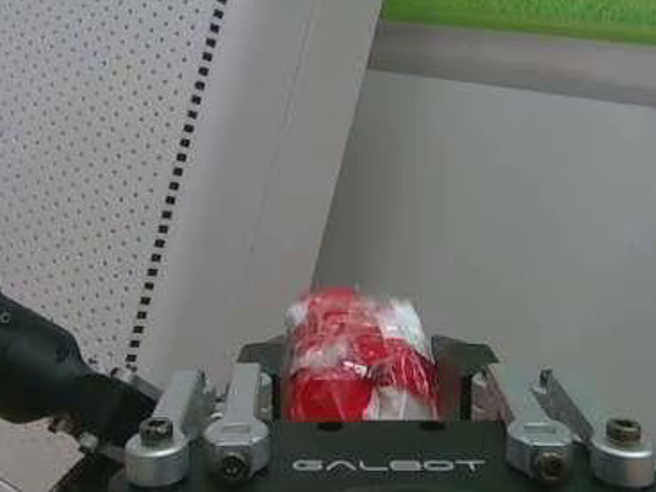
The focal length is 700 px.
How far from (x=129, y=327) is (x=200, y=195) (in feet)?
0.459

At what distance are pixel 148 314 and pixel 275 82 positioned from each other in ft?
0.852

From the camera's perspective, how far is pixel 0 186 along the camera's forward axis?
0.752m

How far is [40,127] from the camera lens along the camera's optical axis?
0.729 metres

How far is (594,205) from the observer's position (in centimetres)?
96.4

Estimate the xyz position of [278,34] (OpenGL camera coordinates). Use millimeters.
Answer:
(-49, 211, -682)

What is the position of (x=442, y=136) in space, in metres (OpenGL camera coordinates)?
(0.179, 0.171, -1.074)

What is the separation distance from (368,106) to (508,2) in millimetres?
272

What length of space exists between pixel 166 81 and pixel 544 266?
60.4 cm

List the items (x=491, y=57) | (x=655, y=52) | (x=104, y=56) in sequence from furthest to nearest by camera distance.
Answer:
(x=491, y=57), (x=655, y=52), (x=104, y=56)

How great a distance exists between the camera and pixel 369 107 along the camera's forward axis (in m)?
1.134

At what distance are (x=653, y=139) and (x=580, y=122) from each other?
0.100m

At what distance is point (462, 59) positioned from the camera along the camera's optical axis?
1.063m

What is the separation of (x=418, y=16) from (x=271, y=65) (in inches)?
19.73

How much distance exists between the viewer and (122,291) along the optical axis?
662 millimetres

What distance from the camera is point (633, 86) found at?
0.946 meters

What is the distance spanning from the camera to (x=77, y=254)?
0.690 metres

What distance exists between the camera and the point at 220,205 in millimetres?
673

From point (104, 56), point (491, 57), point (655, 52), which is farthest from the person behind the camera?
point (491, 57)

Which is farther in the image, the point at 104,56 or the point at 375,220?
the point at 375,220

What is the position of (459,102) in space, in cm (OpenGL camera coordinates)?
(20.3, 22.3, -106.4)

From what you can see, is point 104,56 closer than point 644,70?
Yes

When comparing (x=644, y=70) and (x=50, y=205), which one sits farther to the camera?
(x=644, y=70)
